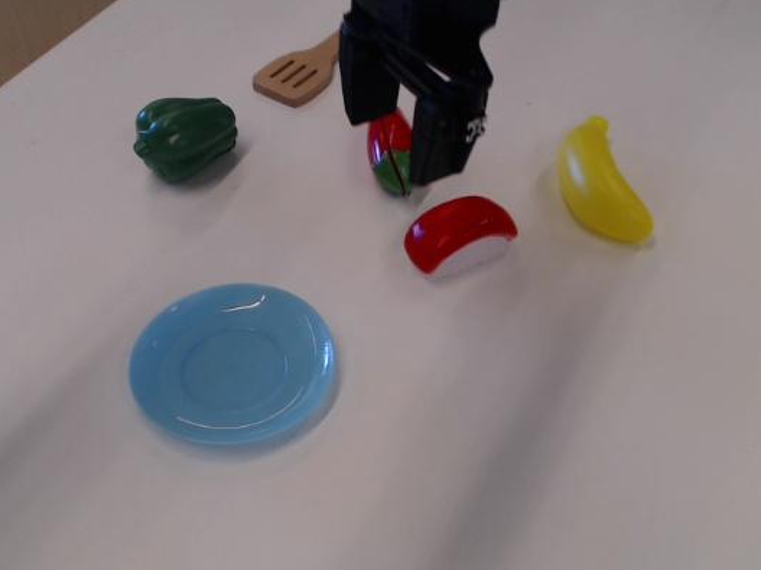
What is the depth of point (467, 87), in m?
0.35
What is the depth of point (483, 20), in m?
0.38
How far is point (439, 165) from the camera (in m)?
0.40
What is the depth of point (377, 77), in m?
0.43
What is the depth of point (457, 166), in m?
0.41
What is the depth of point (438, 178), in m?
0.41
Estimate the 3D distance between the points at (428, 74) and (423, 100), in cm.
2.3
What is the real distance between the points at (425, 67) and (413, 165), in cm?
4.3
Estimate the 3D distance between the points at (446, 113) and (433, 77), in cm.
2.7
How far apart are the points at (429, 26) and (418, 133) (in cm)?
4.5
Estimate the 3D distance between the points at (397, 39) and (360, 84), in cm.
5.4
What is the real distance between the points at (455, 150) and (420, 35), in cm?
5.7
